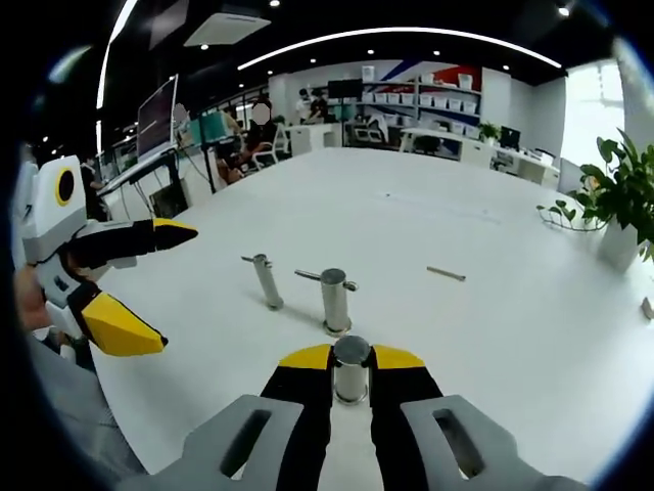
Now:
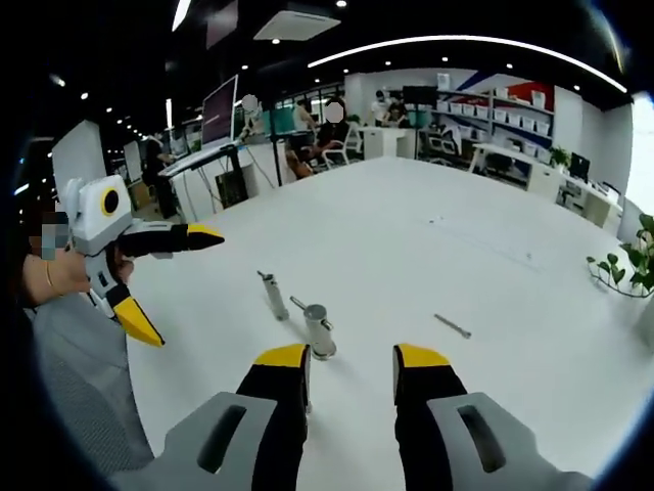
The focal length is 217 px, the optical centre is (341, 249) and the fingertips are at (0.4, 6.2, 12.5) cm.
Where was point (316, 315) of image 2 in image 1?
[335, 279]
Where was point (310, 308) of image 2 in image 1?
[326, 273]
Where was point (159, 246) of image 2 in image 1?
[121, 249]
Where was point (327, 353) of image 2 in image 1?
[343, 328]
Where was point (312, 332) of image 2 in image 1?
[327, 306]
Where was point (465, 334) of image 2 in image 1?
[459, 278]
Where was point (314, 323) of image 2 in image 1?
[333, 289]
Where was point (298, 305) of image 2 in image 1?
[308, 276]
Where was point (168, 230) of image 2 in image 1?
[129, 227]
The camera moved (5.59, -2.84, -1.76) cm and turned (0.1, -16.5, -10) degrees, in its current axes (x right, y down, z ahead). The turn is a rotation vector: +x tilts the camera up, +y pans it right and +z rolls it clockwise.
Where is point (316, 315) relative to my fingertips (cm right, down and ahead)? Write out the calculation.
Same point in image 1: (335, 279)
Lens distortion: small
With the camera's turn undone = (335, 279) rotated by (-0.1, 16.5, 10) degrees = (393, 284)
Parallax in x = 393 - 316 = 77 px
Pixels from centre = 393 - 341 = 52 px
Depth = (focal length · move right - pixels from centre · move ahead) / parallax = (217 · 5.59 - 52 · (-1.76)) / 77 = (1213.03 - (-91.52)) / 77 = 1304.55 / 77 = 16.9 cm
Right of the camera ≈ -2.0 cm
Down from the camera ≈ 5.3 cm
Offset = (right, down, depth) - fingertips = (-2.0, 5.3, 16.9) - (0.4, 6.2, 12.5) = (-2.4, -0.9, 4.4) cm
If I closed now, would that point be between the fingertips? no
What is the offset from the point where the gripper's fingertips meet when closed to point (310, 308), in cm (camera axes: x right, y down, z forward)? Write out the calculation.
Same point in image 1: (326, 273)
Lens distortion: small
With the camera's turn undone = (326, 273) rotated by (-0.1, 16.5, 10) degrees = (385, 276)
Parallax in x = 385 - 310 = 75 px
Pixels from centre = 385 - 341 = 44 px
Depth = (focal length · move right - pixels from centre · move ahead) / parallax = (217 · 5.59 - 44 · (-1.76)) / 75 = (1213.03 - (-77.44)) / 75 = 1290.47 / 75 = 17.2 cm
Right of the camera = (x - centre x) · depth / focal length = (310 - 341) · 17.2 / 217 = -2.5 cm
Down from the camera = (y - centre y) · depth / focal length = (308 - 249) · 17.2 / 217 = 4.7 cm
Offset = (right, down, depth) - fingertips = (-2.5, 4.7, 17.2) - (0.4, 6.2, 12.5) = (-2.9, -1.5, 4.7) cm
If I closed now, would that point be between the fingertips? no
